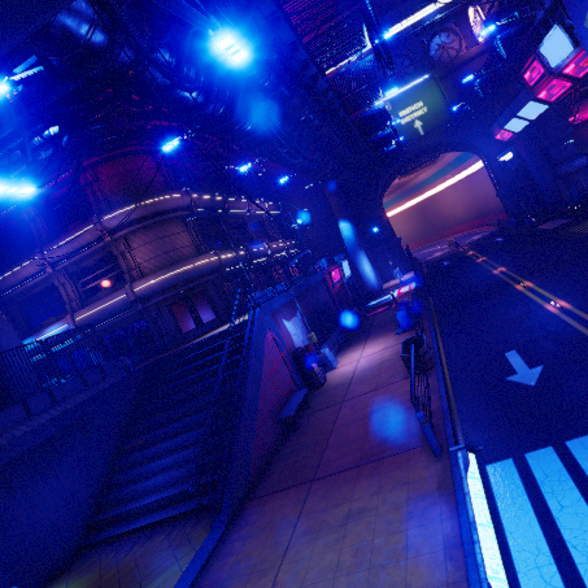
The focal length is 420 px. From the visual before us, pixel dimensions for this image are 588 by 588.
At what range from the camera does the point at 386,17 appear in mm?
44780

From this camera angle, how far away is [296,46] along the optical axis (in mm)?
12939

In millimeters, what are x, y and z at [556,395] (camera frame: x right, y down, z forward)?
(6588, 2506, 10176)

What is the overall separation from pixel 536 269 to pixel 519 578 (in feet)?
64.9

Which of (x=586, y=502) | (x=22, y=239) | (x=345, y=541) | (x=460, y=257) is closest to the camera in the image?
(x=586, y=502)

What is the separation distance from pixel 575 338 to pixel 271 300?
12.5 m

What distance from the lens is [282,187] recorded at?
46.8 meters

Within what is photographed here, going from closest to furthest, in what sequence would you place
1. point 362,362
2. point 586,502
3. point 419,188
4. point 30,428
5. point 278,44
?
point 586,502 < point 278,44 < point 30,428 < point 362,362 < point 419,188

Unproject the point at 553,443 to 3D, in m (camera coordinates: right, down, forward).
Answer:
(5.48, 3.11, 8.63)

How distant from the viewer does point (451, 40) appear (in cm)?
4245

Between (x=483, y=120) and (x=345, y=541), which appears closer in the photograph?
(x=345, y=541)

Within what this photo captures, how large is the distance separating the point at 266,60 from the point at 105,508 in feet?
52.7

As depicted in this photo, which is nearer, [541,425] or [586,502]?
[586,502]

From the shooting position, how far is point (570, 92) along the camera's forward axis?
2437 cm

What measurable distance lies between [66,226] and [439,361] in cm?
2499

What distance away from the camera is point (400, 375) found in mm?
16159

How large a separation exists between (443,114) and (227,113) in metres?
37.1

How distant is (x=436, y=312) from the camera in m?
23.7

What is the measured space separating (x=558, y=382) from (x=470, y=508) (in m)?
4.92

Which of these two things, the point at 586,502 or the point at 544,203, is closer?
the point at 586,502

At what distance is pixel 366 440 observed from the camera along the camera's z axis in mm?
12440

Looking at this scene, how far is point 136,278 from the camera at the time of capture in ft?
87.7

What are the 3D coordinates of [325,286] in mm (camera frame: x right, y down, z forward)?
(2422, -683, 30830)
